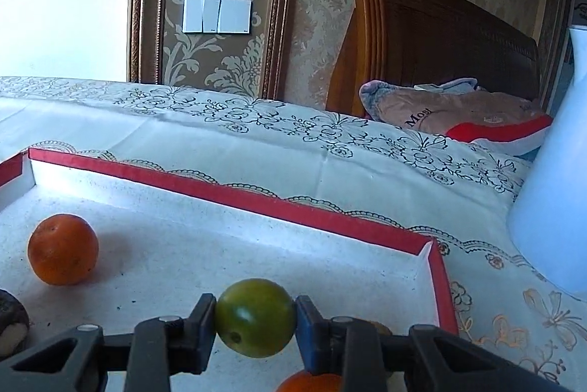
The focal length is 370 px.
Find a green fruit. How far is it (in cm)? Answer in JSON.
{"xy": [254, 315], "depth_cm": 12.2}
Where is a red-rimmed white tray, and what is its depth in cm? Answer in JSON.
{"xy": [176, 239], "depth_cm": 24.3}
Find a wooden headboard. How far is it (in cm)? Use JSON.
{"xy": [412, 32], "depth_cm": 106.1}
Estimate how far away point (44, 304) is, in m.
0.183
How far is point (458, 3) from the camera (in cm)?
118.6
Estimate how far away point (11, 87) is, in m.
0.524
